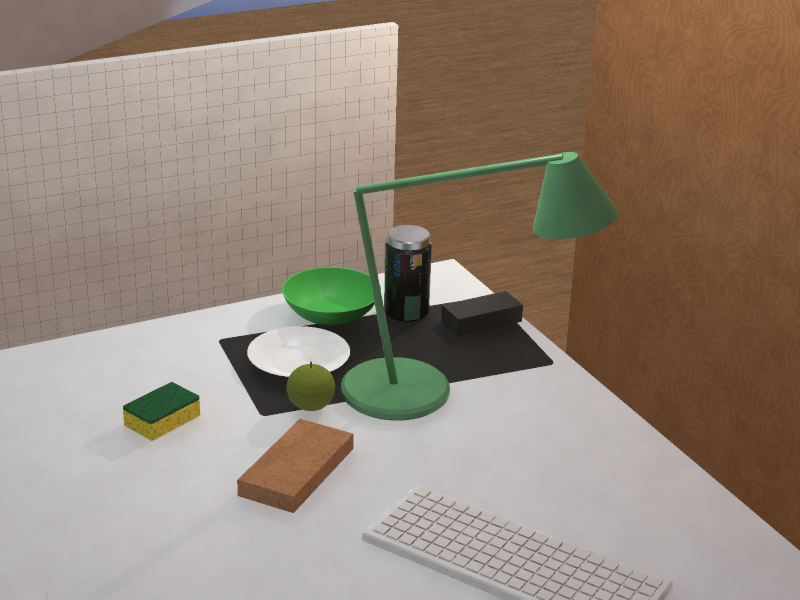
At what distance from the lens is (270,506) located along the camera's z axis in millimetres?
1928

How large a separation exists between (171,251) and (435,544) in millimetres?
972

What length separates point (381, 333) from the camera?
2.136 meters

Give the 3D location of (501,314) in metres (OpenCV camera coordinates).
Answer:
(0.159, 0.023, 2.360)

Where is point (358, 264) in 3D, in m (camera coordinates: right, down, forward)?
(-0.077, -0.066, 2.810)

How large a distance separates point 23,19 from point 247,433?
422.2cm

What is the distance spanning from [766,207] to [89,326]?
116.0 centimetres

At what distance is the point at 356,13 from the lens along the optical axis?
686.4 cm

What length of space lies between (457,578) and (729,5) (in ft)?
3.124

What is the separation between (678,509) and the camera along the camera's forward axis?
1.945 m

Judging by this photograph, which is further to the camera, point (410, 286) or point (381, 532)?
point (410, 286)

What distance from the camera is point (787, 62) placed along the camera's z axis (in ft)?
6.916

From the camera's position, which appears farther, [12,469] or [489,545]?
[12,469]

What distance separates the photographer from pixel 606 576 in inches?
70.51

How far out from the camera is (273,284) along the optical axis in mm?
2743

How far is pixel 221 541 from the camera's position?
186.0 centimetres

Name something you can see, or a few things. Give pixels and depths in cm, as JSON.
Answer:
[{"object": "bowl", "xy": [329, 295], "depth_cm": 242.7}, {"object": "block", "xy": [481, 313], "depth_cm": 234.3}]

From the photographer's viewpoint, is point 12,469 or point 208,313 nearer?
point 12,469
